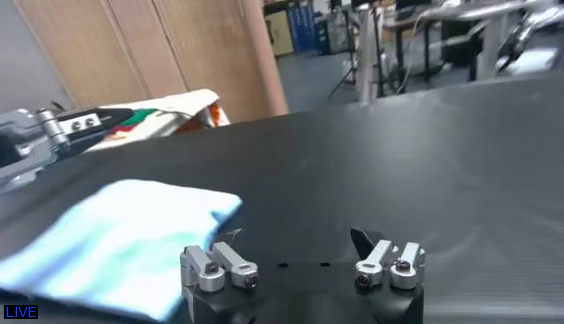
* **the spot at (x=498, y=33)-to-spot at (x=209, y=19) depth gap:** 407 mm
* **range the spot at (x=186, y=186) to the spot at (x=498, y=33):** 1622 mm
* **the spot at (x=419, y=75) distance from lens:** 3312 mm
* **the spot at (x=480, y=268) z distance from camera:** 230 mm
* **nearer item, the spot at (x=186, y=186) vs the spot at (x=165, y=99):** the spot at (x=186, y=186)
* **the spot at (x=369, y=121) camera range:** 529 mm
